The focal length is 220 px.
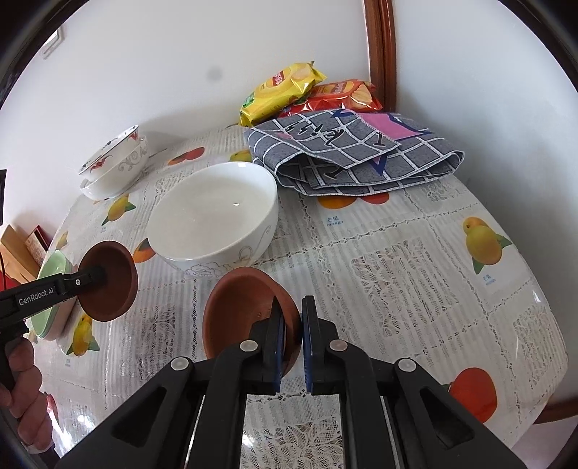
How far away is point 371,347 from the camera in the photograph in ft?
0.466

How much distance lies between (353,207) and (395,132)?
147 mm

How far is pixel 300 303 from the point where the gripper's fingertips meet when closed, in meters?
0.045

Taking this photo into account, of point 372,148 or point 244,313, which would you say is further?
point 372,148

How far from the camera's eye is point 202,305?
183 millimetres

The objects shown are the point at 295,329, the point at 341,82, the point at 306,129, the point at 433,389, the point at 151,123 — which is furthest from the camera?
the point at 151,123

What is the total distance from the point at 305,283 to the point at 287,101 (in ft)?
1.107

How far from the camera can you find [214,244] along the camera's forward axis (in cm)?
21.2

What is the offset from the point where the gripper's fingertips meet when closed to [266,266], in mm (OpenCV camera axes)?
(-26, -18, 72)

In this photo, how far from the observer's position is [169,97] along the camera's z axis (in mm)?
382

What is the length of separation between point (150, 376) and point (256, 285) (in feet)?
0.467

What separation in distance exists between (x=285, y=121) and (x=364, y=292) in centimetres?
27.2

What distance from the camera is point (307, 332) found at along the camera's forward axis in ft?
0.291

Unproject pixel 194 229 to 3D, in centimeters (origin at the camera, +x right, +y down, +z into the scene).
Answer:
(-10.1, -1.7, 21.4)

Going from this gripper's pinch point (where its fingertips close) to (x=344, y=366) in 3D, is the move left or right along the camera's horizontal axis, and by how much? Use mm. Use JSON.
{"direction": "right", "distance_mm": 17}

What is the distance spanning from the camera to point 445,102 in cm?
30.3

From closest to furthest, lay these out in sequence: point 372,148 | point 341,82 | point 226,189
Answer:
point 226,189
point 372,148
point 341,82

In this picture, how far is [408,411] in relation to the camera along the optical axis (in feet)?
0.148

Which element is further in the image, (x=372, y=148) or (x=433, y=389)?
(x=372, y=148)

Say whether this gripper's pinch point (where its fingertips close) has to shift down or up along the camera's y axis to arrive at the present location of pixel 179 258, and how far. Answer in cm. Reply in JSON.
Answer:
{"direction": "up", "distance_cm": 2.8}

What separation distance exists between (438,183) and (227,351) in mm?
297

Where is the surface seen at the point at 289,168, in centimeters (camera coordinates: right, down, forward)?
(-0.5, -8.6, 23.7)

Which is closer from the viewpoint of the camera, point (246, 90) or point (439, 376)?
point (439, 376)

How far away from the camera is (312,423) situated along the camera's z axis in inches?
4.50

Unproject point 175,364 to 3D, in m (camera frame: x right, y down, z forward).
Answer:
(-0.042, 0.042, 0.063)

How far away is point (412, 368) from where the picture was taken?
0.062 meters

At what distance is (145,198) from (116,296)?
0.741 feet
